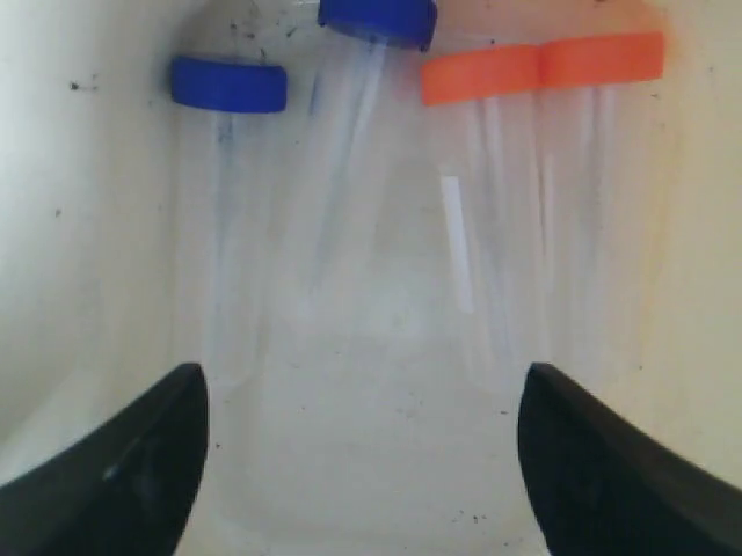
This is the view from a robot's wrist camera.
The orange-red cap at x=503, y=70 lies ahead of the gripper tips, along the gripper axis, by 7 centimetres.
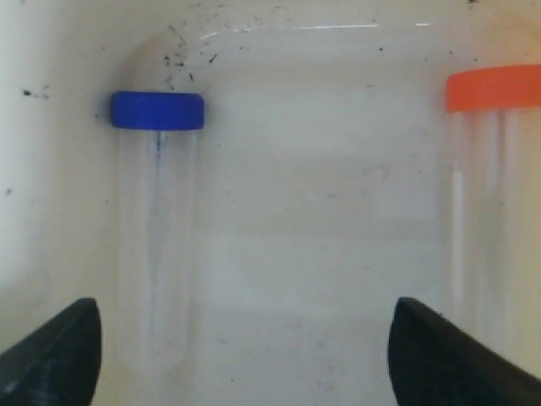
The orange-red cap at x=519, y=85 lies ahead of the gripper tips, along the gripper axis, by 5 centimetres.
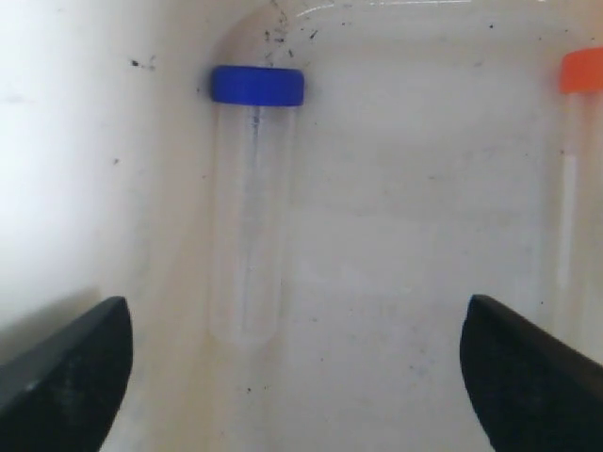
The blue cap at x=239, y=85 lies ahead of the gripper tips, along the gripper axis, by 7 centimetres.
